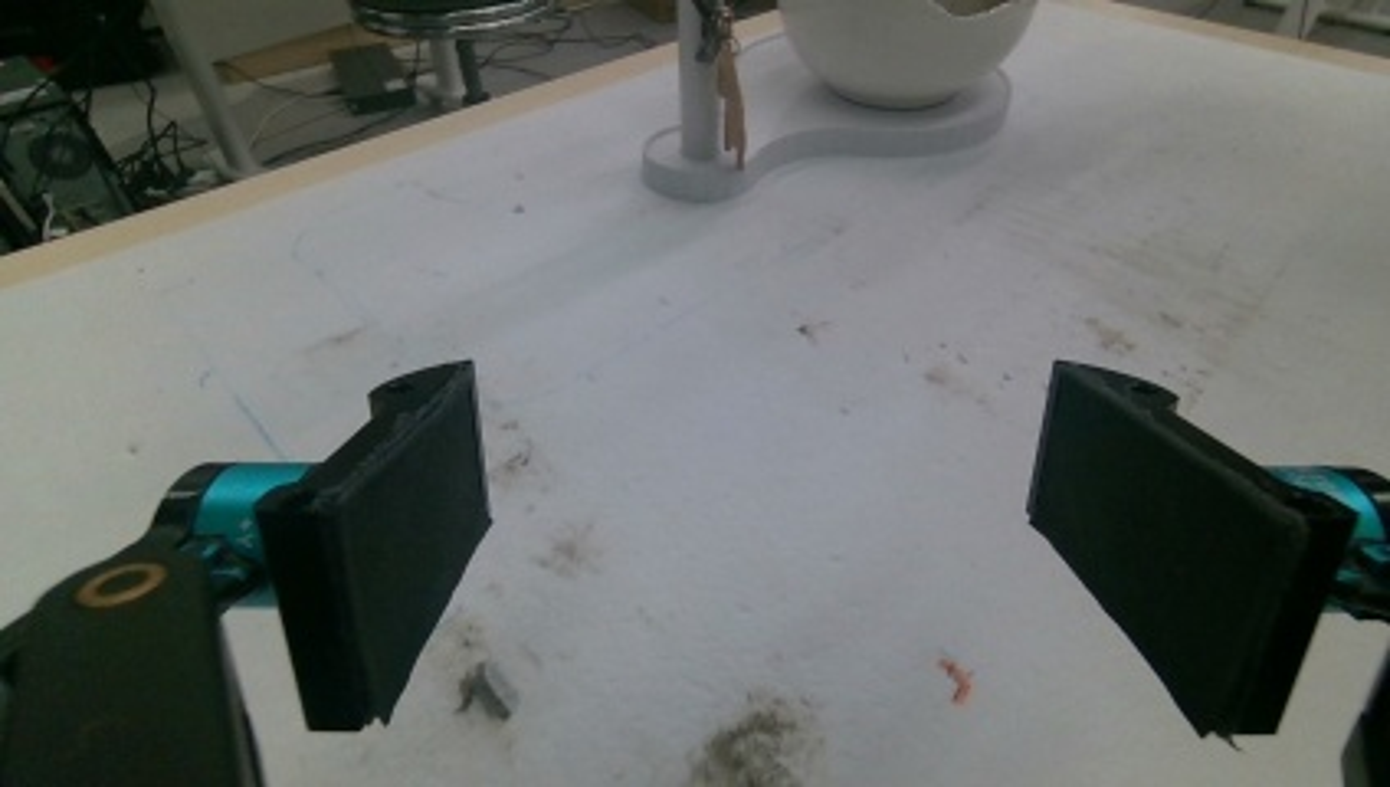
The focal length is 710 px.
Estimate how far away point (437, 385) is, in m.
0.10
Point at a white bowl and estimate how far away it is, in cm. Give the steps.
Pixel: (899, 54)
Opposite edges: (798, 54), (1008, 54)
Size in the image = 1008 - 798 = 210 px
True size: about 10.7 cm
Distance from the camera = focal length * true size / size in the image = 710 * 10.7 / 210 = 36.2 cm
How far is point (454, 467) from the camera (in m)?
0.09
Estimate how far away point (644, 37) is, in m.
2.37
